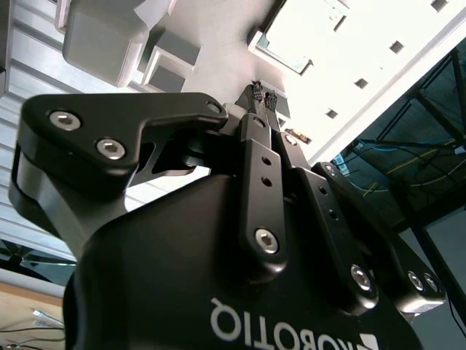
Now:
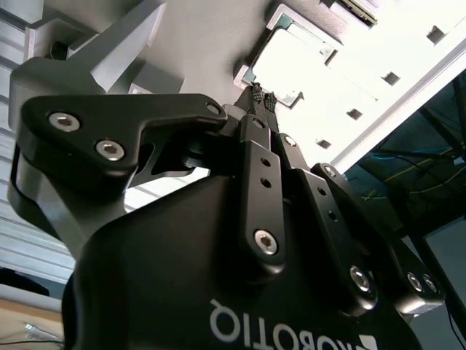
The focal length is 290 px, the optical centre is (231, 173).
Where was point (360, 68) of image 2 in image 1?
[366, 36]
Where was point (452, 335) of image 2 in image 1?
[453, 323]
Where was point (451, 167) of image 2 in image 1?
[453, 158]
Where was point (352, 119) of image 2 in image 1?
[358, 89]
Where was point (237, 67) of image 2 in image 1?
[251, 34]
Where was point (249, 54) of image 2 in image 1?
[263, 20]
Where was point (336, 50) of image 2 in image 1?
[344, 16]
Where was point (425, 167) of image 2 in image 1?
[428, 158]
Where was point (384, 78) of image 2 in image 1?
[390, 47]
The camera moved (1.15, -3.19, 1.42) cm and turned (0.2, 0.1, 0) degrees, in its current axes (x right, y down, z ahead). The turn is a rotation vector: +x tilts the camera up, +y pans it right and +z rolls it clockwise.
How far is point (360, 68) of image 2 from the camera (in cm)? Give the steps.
In image 1: (366, 36)
Lens distortion: small
Without the rotation = (366, 36) rotated by (-0.2, -0.1, 0) degrees = (365, 37)
Parallax in y = 37 - 68 = -31 px
Pixels from centre = 37 - 173 = -136 px
Depth = (focal length * move down - pixels from centre * move ahead) / parallax = (290 * (-3.19) - (-136) * 1.42) / (-31) = (-925.1 - (-193.12)) / (-31) = -731.98 / (-31) = 23.6 cm
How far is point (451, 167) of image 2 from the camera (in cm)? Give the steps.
In image 1: (453, 158)
Lens distortion: small
Without the rotation = (453, 158) rotated by (-0.2, -0.1, 0) degrees = (452, 159)
Parallax in y = 159 - 167 = -8 px, too small to triangulate
Estimated depth: about 130.3 cm
